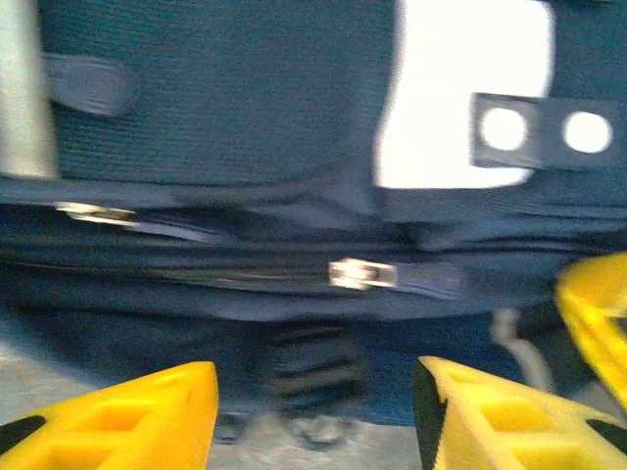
[INFO] closer to viewer the spot at pixel (275, 75) vs the spot at pixel (544, 174): the spot at pixel (275, 75)
[INFO] depth offset the spot at pixel (613, 187) relative to the spot at pixel (201, 228): 2.6 cm
[INFO] depth of the spot at pixel (602, 227): 15.6 cm
[INFO] the spot at pixel (359, 261) z distance from camera: 13.8 cm
[INFO] the spot at pixel (252, 405) depth: 13.0 cm
